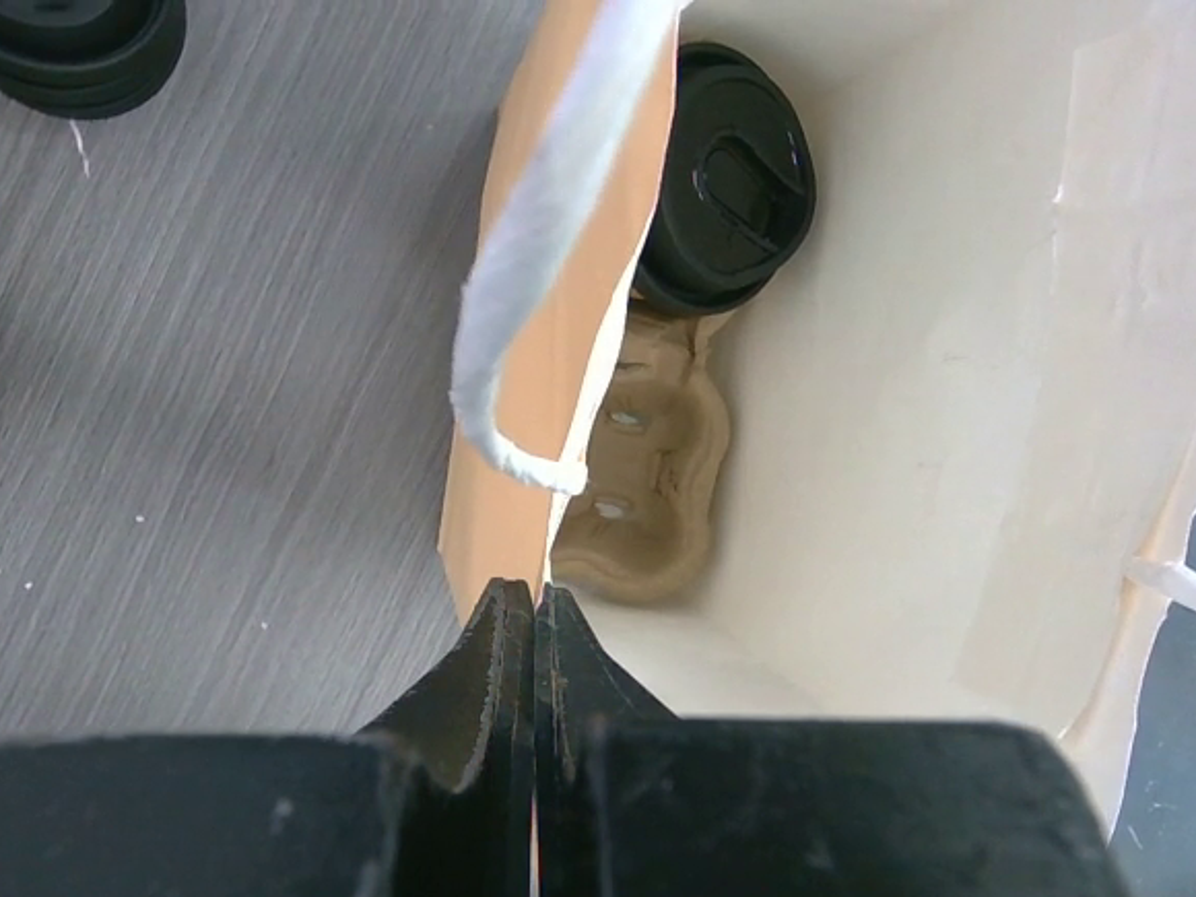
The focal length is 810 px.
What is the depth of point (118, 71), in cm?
30.9
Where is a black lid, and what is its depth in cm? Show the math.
Location: (737, 201)
Edge pixels: (711, 309), (759, 71)
Apparent size = √((759 - 711)² + (309 - 71)²) = 243 px
Physical size ≈ 7.9 cm
Depth = focal length · physical size / apparent size = 810 · 7.9 / 243 = 26.3 cm
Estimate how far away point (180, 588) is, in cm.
36.8
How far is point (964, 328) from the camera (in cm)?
22.3
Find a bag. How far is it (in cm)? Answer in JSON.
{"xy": [961, 489], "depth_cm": 21.5}
